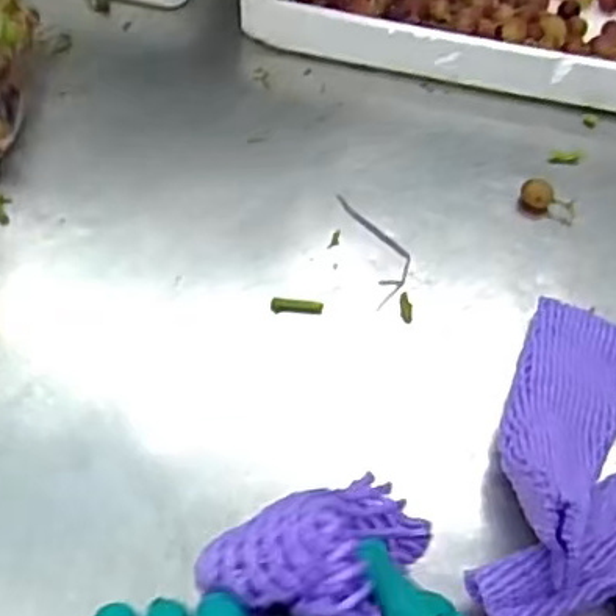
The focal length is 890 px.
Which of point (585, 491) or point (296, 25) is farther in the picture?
point (296, 25)

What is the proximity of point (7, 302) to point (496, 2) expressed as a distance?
57.9cm

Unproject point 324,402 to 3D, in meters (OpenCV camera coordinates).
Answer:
(0.012, 0.070, 0.666)

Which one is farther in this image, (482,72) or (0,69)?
(482,72)

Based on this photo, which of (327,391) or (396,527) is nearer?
(396,527)

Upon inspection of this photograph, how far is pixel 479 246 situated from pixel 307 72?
27.5 cm

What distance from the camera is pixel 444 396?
67.3cm

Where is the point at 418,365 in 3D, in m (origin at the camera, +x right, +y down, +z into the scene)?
(0.085, 0.044, 0.688)

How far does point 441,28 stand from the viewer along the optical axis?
852mm

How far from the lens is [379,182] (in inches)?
31.22

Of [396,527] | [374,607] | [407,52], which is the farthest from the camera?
[407,52]

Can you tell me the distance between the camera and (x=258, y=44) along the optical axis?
91.3 cm

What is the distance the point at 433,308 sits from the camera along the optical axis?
71.1 centimetres

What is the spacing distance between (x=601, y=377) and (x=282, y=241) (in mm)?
275

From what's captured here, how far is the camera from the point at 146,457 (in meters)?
0.62

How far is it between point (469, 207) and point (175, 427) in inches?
13.06

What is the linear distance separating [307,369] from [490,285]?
16.6 centimetres

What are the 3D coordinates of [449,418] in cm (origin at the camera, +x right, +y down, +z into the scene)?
(10.5, 8.1, 66.3)

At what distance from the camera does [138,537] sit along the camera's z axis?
594mm

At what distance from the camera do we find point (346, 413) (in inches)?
26.10

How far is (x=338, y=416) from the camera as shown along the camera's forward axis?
66.1 cm

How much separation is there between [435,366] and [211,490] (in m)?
0.20

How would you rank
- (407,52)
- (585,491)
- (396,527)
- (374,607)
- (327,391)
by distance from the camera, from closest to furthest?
(374,607) → (396,527) → (585,491) → (327,391) → (407,52)
